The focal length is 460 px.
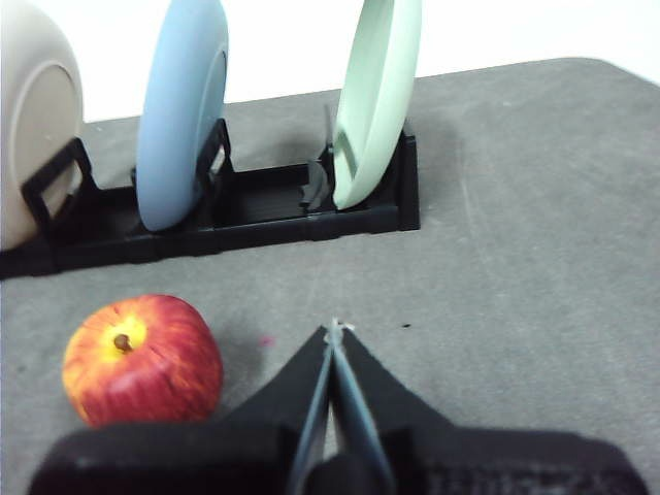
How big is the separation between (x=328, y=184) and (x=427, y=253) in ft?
0.38

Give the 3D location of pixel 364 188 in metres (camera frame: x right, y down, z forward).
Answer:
(0.019, -0.043, 0.341)

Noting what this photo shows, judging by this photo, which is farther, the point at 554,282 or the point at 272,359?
the point at 554,282

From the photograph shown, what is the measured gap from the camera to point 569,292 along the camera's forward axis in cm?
30.0

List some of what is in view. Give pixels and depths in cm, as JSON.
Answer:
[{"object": "apple", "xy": [141, 359], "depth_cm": 21.3}]

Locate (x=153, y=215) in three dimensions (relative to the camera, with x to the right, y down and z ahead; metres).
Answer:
(-0.135, -0.023, 0.339)

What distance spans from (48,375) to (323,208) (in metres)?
0.22

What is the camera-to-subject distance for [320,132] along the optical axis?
58.9 centimetres

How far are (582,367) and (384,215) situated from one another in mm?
181

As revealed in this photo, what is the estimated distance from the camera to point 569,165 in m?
0.44

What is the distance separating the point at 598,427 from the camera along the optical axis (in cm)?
22.4

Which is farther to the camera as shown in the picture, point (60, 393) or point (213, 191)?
point (213, 191)

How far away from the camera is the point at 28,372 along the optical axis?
0.30 meters

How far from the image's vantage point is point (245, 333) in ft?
1.00

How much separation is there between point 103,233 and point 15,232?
7.4 centimetres

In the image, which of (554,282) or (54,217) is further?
(54,217)

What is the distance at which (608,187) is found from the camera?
15.60 inches

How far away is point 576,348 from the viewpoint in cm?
26.3
